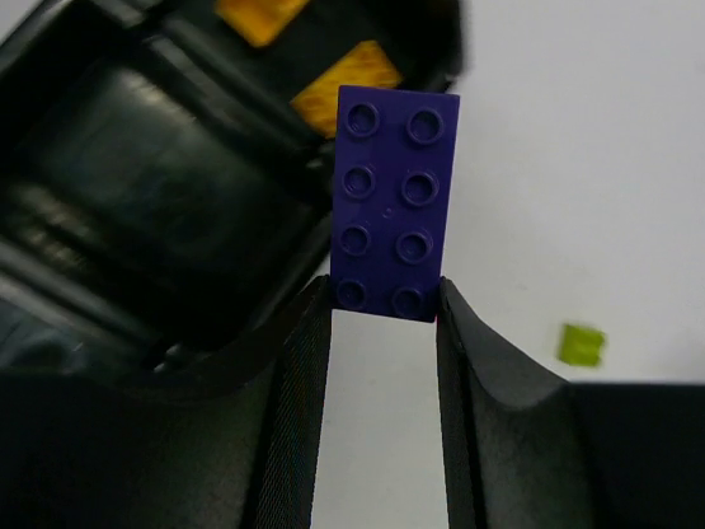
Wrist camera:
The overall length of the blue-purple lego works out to 6.1 centimetres.
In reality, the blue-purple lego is 3.0 centimetres wide.
